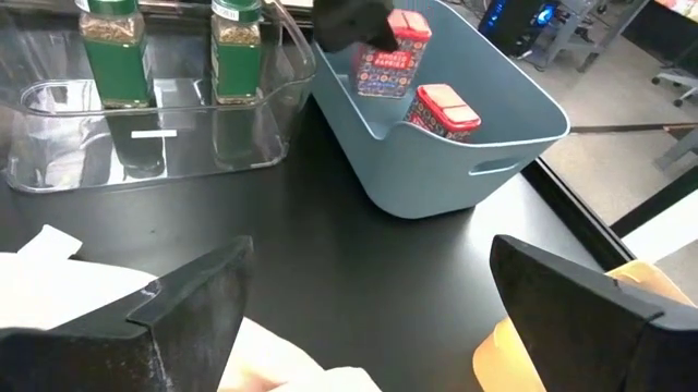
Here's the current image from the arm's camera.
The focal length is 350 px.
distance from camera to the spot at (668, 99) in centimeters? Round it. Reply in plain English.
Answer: The depth at the spot at (668, 99) is 325cm.
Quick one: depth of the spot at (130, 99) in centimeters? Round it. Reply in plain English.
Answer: The camera sees the spot at (130, 99) at a depth of 34cm.
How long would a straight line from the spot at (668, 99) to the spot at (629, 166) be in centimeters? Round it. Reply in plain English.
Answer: In the real scene, the spot at (668, 99) and the spot at (629, 166) are separated by 164cm, point to point.
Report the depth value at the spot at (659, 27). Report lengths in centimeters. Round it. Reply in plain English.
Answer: The spot at (659, 27) appears at a camera distance of 349cm.
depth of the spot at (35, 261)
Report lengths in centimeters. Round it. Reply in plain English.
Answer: The image puts the spot at (35, 261) at a depth of 23cm.
